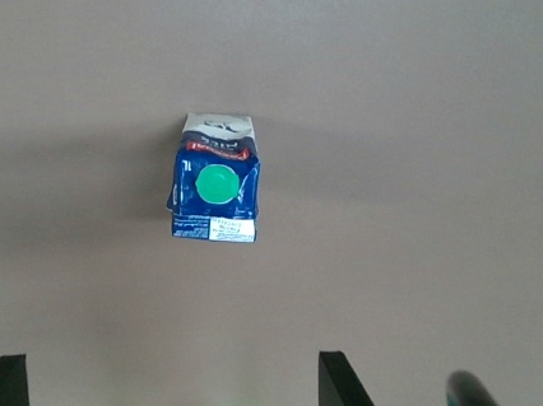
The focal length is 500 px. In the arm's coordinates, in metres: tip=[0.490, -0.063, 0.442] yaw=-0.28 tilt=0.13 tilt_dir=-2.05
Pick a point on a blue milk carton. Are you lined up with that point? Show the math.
Blue milk carton: pixel (212, 199)
Going straight down, the gripper lands at: (196, 182)
Offset right in the picture ≈ 0.013 m
Offset up in the picture ≈ -0.013 m
Picture right, in the arm's axes = (cos(yaw), sin(yaw)) = (cos(-0.28), sin(-0.28)) = (0.961, -0.276)
Picture up, in the arm's axes = (-sin(yaw), cos(yaw)) = (0.276, 0.961)
Move = offset right * picture right + offset up * picture up = 0.013 * (0.961, -0.276) + (-0.013) * (0.276, 0.961) = (0.009, -0.016) m
Target = tip + move = (0.490, -0.063) + (0.009, -0.016) = (0.499, -0.079) m
Length of the move = sqrt(0.009^2 + (-0.016)^2) = 0.018 m
Lined up (within 0.02 m)? 0.018 < 0.02, so yes
